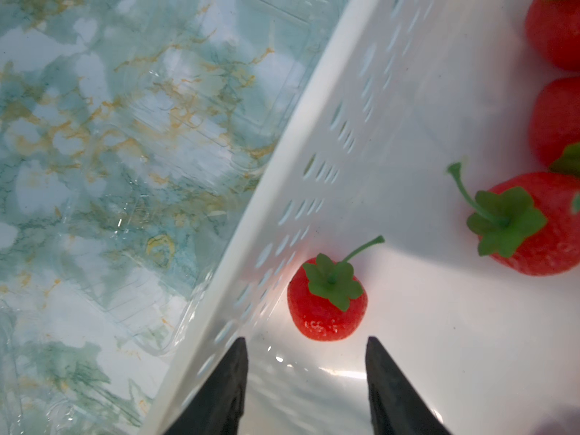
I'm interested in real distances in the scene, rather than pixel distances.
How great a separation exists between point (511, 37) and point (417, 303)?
0.13m

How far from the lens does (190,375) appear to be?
83 millimetres

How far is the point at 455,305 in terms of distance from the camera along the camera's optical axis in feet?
0.41

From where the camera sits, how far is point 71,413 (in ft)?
0.69

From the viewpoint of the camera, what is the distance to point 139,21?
0.16 meters

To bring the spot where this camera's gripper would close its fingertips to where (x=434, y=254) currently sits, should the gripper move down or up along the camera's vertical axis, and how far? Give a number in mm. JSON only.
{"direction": "up", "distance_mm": 31}

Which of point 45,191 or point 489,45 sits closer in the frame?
point 489,45

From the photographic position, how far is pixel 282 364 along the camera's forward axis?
0.16 metres

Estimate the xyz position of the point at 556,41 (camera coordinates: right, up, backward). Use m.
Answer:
(0.106, 0.065, -0.091)

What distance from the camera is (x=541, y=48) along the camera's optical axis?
0.10 meters

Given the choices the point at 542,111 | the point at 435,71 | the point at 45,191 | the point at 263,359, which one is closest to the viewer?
the point at 542,111

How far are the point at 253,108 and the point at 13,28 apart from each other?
20.6 cm

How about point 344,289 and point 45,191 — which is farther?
point 45,191

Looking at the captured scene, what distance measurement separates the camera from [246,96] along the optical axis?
0.15 m

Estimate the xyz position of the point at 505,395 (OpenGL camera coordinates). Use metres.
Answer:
(0.111, -0.086, -0.122)

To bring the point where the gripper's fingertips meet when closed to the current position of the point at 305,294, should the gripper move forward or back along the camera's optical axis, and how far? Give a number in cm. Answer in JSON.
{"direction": "forward", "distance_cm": 1.9}

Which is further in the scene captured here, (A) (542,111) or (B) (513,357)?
(B) (513,357)

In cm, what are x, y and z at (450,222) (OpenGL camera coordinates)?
(8.3, -0.2, -12.2)

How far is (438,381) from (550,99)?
5.34 inches

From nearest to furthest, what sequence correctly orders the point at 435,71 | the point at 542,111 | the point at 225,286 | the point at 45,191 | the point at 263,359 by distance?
the point at 225,286
the point at 542,111
the point at 435,71
the point at 263,359
the point at 45,191

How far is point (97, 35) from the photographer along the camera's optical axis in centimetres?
17.2

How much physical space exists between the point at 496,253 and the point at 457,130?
0.192 feet

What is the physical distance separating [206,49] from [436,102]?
0.14 metres

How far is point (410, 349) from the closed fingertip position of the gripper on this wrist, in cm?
7.5

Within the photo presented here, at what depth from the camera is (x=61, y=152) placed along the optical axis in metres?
0.19

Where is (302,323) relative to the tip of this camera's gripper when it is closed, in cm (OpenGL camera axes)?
(0.2, 0.2, -1.9)

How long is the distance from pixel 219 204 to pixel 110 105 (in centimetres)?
10.5
